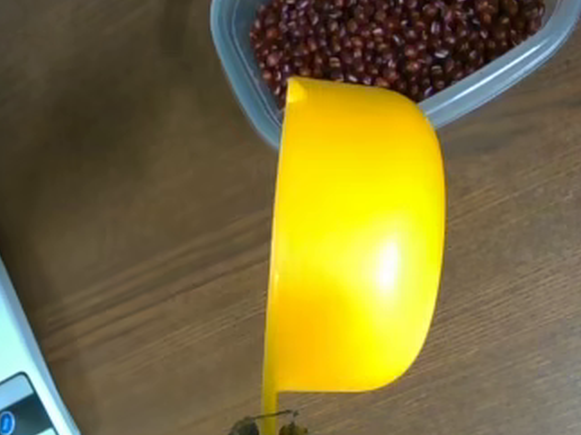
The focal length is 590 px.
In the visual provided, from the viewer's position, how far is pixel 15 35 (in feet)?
1.302

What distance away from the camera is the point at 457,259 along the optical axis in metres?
0.322

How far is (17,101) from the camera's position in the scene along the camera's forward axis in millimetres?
392

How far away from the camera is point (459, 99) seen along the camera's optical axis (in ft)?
0.843

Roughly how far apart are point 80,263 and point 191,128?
0.112 m

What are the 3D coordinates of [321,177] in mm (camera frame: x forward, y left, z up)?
(98, -5, 7)

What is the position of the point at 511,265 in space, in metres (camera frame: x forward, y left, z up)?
(0.316, -0.119, -0.026)

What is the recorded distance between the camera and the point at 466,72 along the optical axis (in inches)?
11.23

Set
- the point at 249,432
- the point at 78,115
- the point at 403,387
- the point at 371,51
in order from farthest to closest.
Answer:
the point at 78,115 → the point at 403,387 → the point at 371,51 → the point at 249,432

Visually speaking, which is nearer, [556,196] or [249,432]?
[249,432]

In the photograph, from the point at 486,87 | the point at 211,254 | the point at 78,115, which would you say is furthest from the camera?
the point at 78,115

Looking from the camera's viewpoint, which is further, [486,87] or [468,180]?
[468,180]

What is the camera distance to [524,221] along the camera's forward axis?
0.316 meters

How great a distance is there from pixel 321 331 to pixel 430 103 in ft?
0.617

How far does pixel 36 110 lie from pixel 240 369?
0.716 feet

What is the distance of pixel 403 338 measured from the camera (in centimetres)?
10.1

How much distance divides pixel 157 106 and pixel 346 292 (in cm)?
29.9

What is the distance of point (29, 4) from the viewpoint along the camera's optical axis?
0.397 metres

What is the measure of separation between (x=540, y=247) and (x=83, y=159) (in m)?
0.280

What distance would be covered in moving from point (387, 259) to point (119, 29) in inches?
13.23

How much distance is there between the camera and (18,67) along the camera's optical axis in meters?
0.394

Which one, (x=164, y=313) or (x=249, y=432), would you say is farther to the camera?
(x=164, y=313)

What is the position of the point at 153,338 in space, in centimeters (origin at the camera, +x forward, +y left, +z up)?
(35.5, 8.4, -7.5)
